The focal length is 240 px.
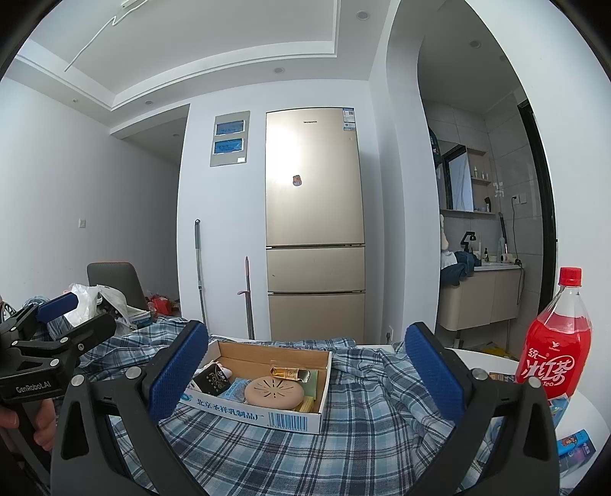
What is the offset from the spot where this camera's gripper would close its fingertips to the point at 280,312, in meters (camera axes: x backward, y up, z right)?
(-1.126, -0.280, -0.132)

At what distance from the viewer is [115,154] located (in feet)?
6.810

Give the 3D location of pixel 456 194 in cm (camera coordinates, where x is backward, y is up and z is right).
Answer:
(-168.4, 52.0, 131.3)

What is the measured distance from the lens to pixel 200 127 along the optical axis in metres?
1.761

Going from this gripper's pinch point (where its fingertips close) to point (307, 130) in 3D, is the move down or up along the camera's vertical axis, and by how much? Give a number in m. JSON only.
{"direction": "up", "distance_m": 0.743}

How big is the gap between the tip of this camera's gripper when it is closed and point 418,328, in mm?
61

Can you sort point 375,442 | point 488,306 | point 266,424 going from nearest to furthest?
1. point 375,442
2. point 266,424
3. point 488,306

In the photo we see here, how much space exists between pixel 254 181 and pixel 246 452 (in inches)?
69.69

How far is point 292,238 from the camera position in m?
1.233

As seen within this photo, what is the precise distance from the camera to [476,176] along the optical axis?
156.8cm

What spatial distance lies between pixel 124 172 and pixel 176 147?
86.2 cm

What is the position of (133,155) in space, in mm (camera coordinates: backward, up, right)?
(-2404, 1375, -2380)

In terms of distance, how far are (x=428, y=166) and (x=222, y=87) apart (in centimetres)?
190.5

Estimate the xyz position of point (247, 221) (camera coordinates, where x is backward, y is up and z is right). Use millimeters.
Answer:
(-1754, 252, -437)

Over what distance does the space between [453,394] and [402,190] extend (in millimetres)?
1397

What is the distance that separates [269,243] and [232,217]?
2.241 feet

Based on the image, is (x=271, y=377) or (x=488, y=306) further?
(x=488, y=306)

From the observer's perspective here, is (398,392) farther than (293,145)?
No

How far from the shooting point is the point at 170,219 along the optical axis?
3361 mm

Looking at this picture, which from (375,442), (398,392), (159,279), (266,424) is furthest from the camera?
(159,279)

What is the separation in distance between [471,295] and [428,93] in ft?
5.696

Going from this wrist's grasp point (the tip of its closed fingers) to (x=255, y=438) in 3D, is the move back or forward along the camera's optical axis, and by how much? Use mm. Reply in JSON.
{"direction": "forward", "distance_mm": 94}

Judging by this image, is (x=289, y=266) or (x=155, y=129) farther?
(x=155, y=129)

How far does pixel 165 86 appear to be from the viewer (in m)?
1.472

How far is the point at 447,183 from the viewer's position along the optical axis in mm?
1683

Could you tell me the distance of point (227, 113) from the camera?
5.708ft

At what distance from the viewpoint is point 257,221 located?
1.747m
